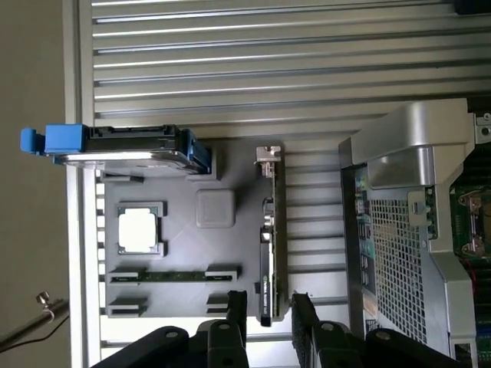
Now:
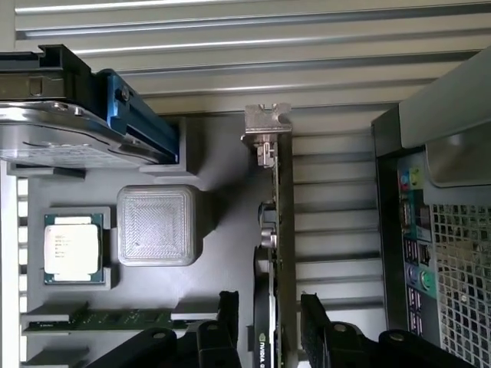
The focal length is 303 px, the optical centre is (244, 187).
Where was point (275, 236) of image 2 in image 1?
[272, 218]
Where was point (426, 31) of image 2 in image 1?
[377, 81]
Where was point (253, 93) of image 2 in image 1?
[258, 124]
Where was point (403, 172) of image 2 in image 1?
[357, 179]
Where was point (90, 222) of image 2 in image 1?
[149, 212]
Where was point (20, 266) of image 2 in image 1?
[98, 243]
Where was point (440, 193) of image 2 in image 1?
[374, 193]
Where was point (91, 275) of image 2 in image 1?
[150, 248]
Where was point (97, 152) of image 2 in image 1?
[167, 168]
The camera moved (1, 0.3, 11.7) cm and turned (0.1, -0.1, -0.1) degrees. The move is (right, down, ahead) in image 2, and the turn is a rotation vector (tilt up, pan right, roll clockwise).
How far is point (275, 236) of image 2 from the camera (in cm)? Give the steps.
In image 1: (272, 218)
Lens distortion: small
With the camera's turn undone = (272, 218) rotated by (-0.1, 0.1, 0.1) degrees = (272, 219)
Parallax in y = 219 - 236 = -17 px
Pixels from centre = 219 - 187 = 32 px
Depth = (focal length × move down - pixels from centre × move ahead) / parallax = (303 × 0.3 - 32 × 11.7) / (-17) = (90.9 - 374.4) / (-17) = -283.5 / (-17) = 16.7 cm
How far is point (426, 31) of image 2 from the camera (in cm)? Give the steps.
In image 1: (377, 81)
Lens distortion: small
With the camera's turn undone = (377, 81) rotated by (-0.1, 0.1, 0.1) degrees = (378, 82)
Parallax in y = 82 - 31 = 51 px
Pixels from centre = 82 - 187 = -105 px
Depth = (focal length × move down - pixels from centre × move ahead) / parallax = (303 × 0.3 - (-105) × 11.7) / 51 = (90.9 - (-1228.5)) / 51 = 1319.4 / 51 = 25.9 cm
